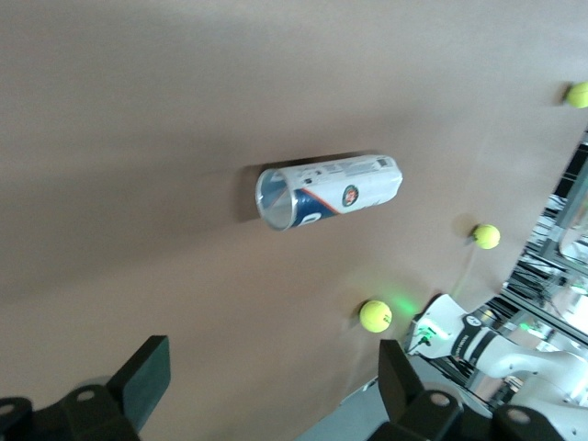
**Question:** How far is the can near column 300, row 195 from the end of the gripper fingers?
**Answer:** It measures 266 millimetres.

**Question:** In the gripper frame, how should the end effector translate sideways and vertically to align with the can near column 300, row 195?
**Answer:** The gripper should go 14 millimetres right and 74 millimetres up.

